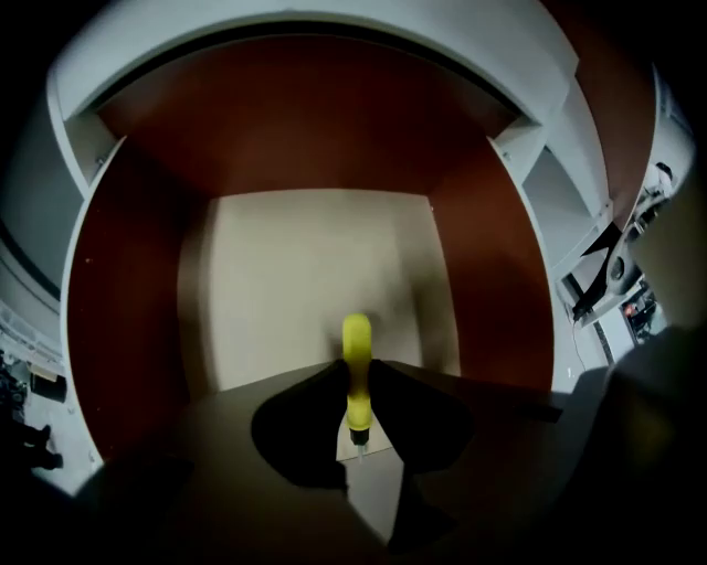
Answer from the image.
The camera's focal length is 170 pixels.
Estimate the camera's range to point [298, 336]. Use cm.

It's 14 centimeters away.

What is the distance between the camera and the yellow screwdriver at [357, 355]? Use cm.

Somewhere near 10 centimeters.

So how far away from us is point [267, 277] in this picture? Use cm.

Close to 14 centimeters.

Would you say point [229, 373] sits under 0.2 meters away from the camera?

yes

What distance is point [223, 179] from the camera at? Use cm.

Around 12 centimeters.

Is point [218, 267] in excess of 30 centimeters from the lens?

no

